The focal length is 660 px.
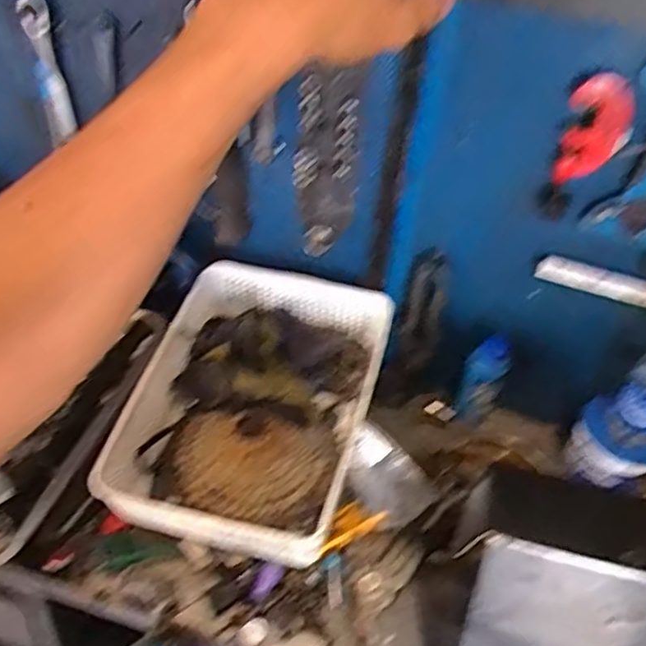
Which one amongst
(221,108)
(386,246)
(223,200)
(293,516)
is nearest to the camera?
(221,108)

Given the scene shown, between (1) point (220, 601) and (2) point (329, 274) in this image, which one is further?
(2) point (329, 274)

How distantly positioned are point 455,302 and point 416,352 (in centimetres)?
9.5

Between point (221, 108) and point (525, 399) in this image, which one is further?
point (525, 399)

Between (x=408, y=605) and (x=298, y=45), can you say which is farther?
(x=408, y=605)

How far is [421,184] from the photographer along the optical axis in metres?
0.740

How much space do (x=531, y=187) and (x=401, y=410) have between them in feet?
1.164

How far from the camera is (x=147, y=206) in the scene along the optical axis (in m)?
0.296

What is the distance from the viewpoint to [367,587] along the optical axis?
620 millimetres

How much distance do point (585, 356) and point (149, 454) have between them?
1.776 ft

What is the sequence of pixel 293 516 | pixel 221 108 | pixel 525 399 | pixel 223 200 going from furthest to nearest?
pixel 525 399 > pixel 293 516 > pixel 223 200 > pixel 221 108

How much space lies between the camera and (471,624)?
563 mm

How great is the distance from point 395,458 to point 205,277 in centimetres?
32.9

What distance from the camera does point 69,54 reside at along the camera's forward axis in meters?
0.763

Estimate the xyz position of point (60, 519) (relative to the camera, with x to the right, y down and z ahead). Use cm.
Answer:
(-29.0, 21.7, 72.5)

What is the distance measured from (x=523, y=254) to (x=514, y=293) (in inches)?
2.17

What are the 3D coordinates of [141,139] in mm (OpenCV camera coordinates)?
(-80, -81, 291)

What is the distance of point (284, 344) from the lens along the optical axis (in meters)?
0.816

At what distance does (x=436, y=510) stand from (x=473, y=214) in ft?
1.124

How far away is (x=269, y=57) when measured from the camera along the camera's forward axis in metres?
0.308

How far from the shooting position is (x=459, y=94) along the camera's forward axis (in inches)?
26.14

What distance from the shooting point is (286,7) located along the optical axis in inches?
12.14

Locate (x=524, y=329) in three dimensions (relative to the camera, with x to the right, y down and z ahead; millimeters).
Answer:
(252, 8, 822)
